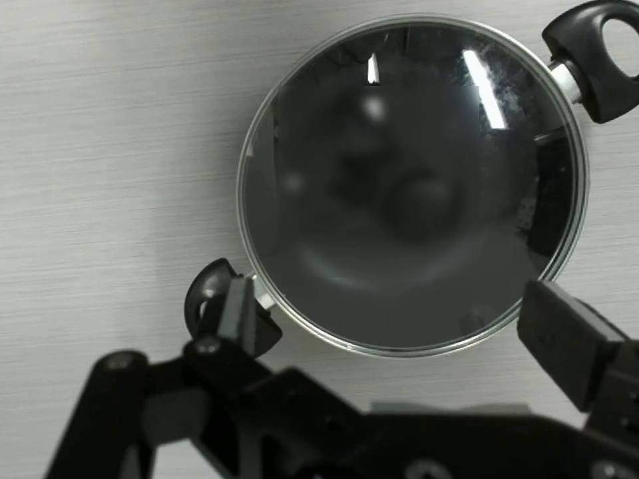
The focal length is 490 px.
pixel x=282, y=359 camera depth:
51.2cm
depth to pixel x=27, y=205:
48.3cm
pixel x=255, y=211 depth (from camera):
38.2cm
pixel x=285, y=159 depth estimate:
37.8cm
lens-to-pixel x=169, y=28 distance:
44.8cm
